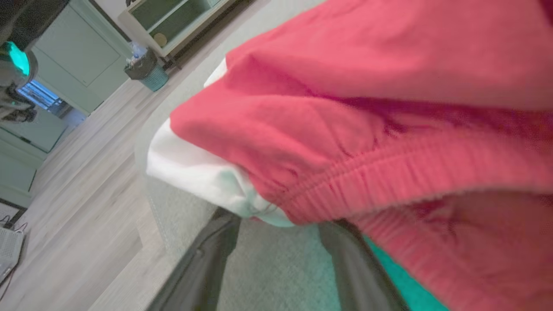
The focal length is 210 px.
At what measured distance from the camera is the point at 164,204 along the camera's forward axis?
21.2 cm

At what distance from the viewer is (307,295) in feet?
0.32

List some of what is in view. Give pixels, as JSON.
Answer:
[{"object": "shorts", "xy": [346, 108]}]

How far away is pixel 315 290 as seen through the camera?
0.10 m

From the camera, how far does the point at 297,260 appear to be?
0.11 m

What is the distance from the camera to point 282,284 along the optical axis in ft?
0.35

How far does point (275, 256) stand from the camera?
0.376ft

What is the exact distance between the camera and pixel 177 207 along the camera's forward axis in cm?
19.6
